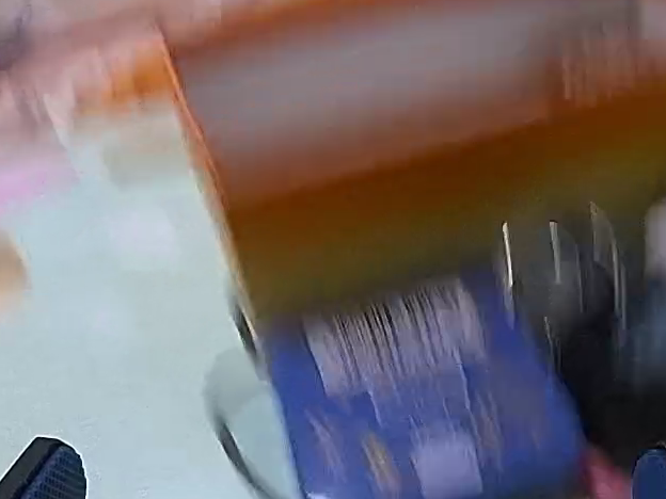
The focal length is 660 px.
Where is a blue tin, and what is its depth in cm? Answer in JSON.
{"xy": [426, 415], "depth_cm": 14.1}
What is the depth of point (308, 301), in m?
0.165
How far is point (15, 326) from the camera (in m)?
0.213
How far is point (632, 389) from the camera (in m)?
0.131
